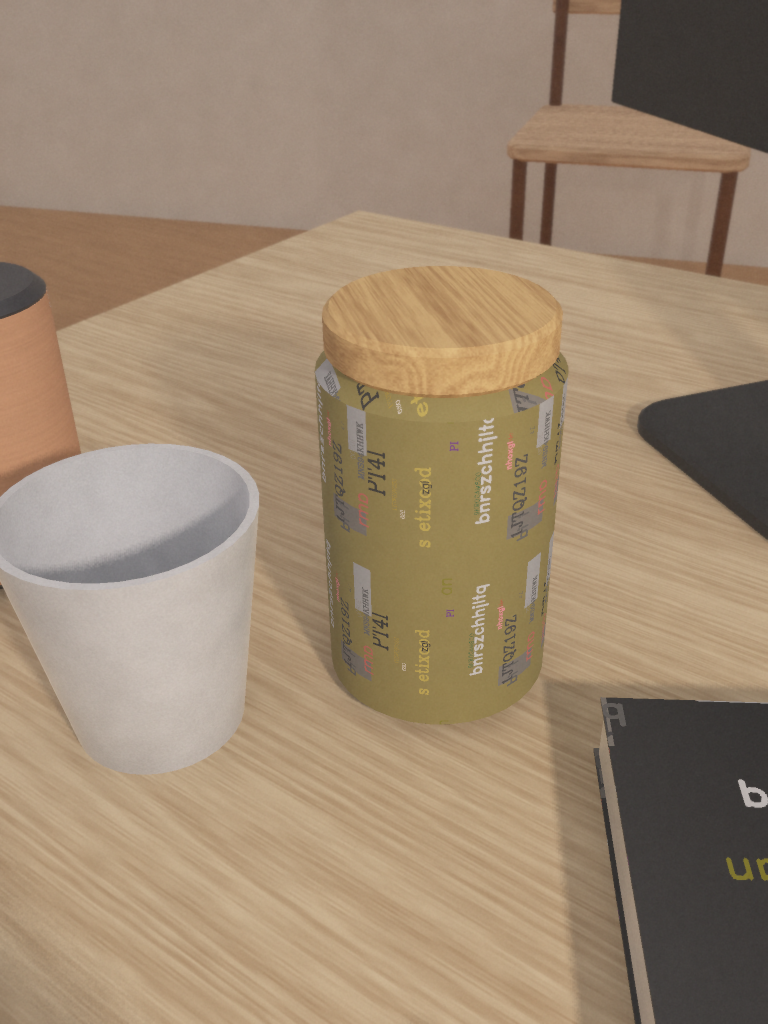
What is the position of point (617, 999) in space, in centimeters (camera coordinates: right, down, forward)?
(6.1, 12.8, 26.1)

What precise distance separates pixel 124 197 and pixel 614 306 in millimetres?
2740

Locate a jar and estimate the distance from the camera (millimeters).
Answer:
(439, 486), 287 millimeters

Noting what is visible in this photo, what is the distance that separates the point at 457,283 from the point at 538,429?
0.058 m

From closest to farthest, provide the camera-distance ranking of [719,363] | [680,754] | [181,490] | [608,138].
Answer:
[680,754]
[181,490]
[719,363]
[608,138]

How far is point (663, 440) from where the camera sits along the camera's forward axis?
0.499 m

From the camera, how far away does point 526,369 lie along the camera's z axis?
11.00 inches

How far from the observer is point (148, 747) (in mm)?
320

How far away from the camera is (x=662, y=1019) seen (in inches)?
9.09

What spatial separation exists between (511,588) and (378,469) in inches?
2.41

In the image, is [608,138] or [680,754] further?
[608,138]

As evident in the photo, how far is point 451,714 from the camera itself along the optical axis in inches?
13.21

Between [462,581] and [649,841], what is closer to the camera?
[649,841]

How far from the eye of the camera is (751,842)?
27.3 cm

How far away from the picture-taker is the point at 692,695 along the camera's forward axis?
0.356m

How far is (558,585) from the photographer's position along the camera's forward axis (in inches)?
16.27

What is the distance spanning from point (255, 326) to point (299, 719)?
372 millimetres

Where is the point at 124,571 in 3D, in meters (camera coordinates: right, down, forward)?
(-0.093, 0.021, 0.356)
